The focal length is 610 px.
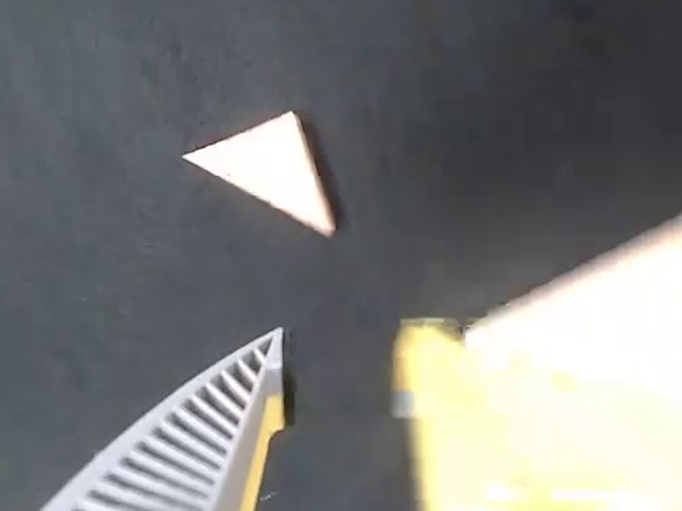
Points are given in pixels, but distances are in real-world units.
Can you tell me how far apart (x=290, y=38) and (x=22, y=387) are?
13.2cm

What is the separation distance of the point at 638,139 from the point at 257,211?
103 mm

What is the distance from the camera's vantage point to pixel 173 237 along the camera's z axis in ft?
0.58

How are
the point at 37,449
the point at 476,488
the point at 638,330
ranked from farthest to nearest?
the point at 37,449, the point at 638,330, the point at 476,488

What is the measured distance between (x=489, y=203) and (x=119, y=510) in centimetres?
12.1

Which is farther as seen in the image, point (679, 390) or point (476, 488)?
point (679, 390)

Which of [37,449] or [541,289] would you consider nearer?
[541,289]

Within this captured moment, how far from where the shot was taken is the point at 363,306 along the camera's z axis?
0.17 metres

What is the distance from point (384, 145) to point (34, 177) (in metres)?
0.10

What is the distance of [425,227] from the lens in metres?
0.17

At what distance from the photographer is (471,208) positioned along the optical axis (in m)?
0.17

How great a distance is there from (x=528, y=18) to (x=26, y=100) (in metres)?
0.14

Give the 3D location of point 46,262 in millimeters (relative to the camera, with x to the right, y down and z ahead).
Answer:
(-89, 2, 183)

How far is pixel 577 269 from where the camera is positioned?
166 millimetres

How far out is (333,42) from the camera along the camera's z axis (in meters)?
0.17

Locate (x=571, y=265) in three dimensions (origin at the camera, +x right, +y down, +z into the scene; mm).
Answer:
(61, 3, 166)

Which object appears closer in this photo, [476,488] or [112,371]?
[476,488]

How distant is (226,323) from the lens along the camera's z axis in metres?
0.18

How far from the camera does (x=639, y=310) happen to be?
165mm

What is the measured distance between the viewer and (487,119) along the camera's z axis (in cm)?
16.6

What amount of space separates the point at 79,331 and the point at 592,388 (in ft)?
0.48

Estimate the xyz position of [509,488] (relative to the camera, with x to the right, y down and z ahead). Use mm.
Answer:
(22, 31, 83)

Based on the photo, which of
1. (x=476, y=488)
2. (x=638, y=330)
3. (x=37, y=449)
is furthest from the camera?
(x=37, y=449)
